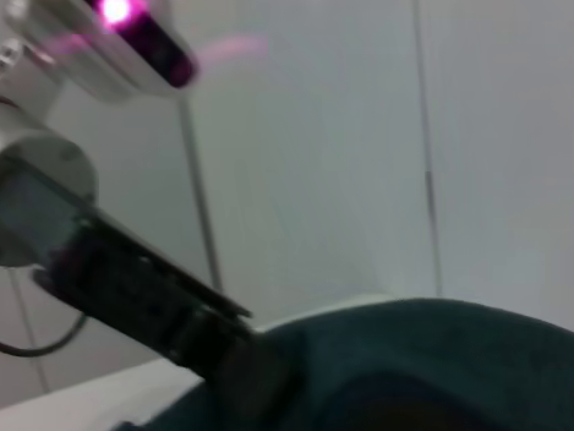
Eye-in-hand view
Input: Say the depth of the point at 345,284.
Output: 0.861 m
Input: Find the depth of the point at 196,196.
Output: 1.411 m
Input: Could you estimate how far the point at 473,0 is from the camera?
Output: 0.511 m
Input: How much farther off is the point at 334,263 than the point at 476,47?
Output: 0.343 m
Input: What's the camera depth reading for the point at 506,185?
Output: 0.531 m
